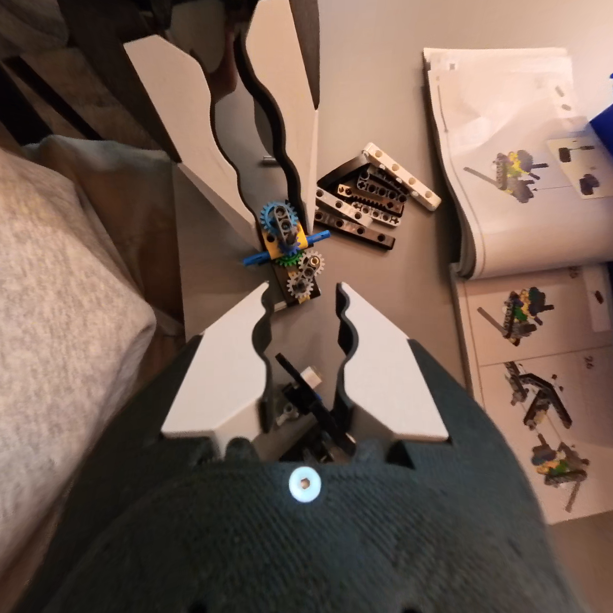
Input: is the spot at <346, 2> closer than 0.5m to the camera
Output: yes
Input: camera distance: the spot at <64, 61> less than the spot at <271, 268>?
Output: no
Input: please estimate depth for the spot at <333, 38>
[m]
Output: 0.202
